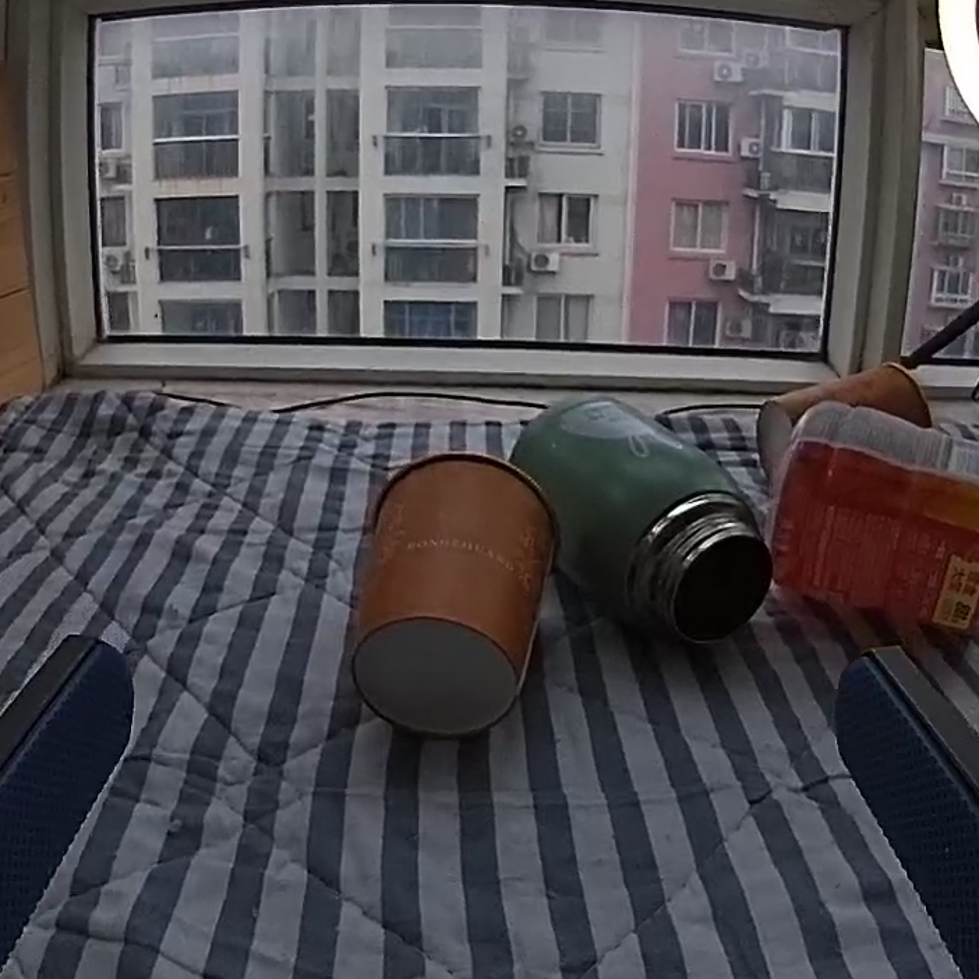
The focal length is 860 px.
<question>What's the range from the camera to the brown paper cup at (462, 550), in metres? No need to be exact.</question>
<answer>0.27m.</answer>
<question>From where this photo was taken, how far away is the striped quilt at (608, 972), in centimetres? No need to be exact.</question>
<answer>17cm.</answer>
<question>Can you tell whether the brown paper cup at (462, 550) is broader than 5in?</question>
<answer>No.</answer>
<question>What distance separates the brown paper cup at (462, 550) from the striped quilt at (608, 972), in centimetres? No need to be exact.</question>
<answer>14cm.</answer>
